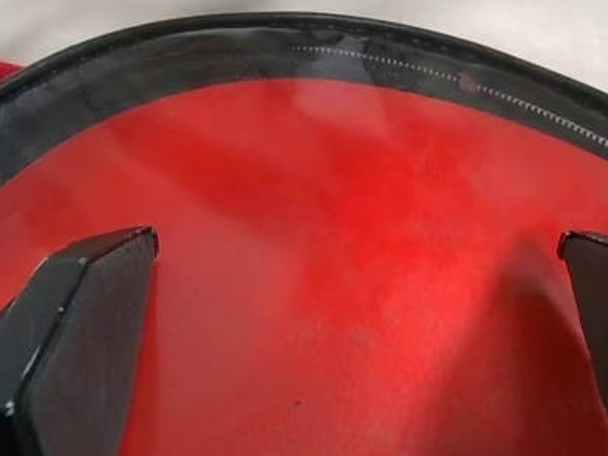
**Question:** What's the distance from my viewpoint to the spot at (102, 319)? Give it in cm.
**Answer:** 8.0 centimetres from the camera.

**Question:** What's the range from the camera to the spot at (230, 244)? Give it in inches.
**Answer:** Close to 4.4 inches.

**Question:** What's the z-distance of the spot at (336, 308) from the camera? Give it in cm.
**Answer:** The camera is 10.5 centimetres from the spot at (336, 308).

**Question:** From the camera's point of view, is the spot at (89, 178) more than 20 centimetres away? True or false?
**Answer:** False.

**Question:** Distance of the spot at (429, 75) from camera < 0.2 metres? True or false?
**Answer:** True.

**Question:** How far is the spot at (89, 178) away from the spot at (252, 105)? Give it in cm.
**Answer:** I'd say 3.6 centimetres.

